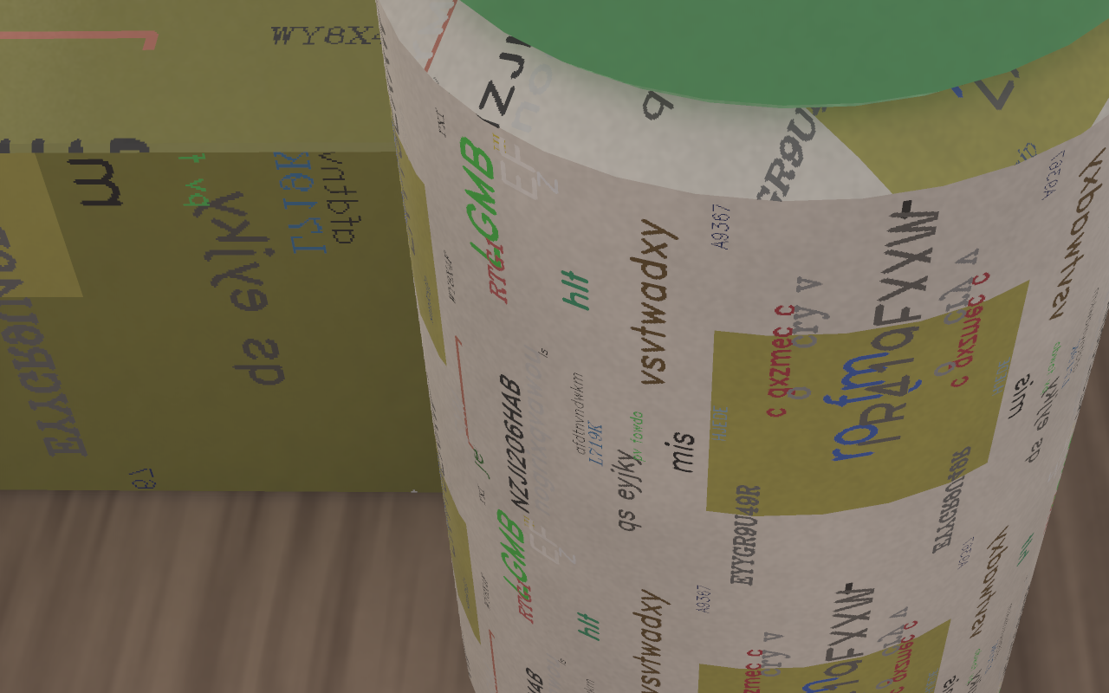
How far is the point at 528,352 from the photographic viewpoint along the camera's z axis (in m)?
0.16

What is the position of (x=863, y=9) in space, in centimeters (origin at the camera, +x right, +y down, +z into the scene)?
(2.2, -2.4, 12.7)

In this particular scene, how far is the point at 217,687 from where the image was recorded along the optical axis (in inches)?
9.65

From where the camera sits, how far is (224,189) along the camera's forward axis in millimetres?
220

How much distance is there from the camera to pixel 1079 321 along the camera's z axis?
164 mm

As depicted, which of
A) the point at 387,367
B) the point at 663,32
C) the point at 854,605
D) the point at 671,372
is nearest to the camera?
the point at 663,32

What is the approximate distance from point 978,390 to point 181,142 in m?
0.10

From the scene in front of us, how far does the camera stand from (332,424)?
0.830 feet

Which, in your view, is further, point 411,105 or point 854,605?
point 854,605

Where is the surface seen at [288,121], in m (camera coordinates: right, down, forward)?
(-0.032, -0.027, 0.217)

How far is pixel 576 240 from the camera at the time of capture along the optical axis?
0.15 meters

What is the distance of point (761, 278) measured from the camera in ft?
0.47

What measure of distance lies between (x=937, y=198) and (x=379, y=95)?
0.10 metres

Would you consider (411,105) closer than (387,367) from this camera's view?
Yes

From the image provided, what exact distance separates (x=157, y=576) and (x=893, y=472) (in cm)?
13.1

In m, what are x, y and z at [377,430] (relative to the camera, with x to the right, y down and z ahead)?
(-0.025, 0.012, 0.254)

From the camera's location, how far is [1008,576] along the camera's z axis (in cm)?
19.4

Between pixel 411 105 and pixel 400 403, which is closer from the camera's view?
pixel 411 105

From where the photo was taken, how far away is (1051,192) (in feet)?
0.47

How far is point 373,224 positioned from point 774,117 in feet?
0.31

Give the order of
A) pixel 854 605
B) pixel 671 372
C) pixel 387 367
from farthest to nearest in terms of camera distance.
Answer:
1. pixel 387 367
2. pixel 854 605
3. pixel 671 372

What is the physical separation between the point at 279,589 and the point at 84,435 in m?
0.04
